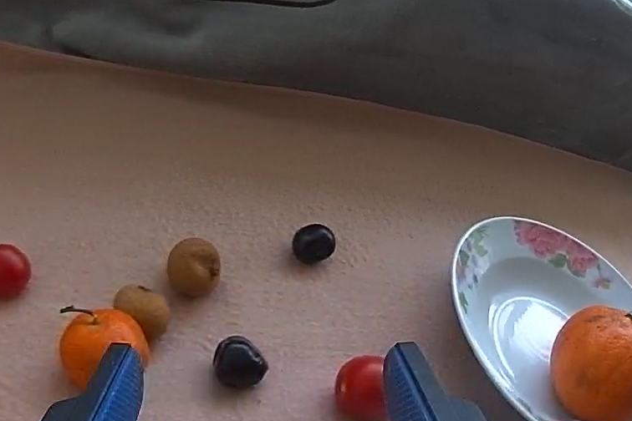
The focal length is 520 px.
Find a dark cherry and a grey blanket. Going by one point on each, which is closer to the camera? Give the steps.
Dark cherry: pixel (241, 361), depth: about 21.5 cm
Grey blanket: pixel (273, 44), depth: about 36.4 cm
Depths: 21.5 < 36.4
Closer: dark cherry
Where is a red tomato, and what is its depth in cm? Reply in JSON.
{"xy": [359, 388], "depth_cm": 21.1}
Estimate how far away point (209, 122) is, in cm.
36.5
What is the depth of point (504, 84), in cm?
41.1
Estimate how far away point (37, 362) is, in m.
0.203
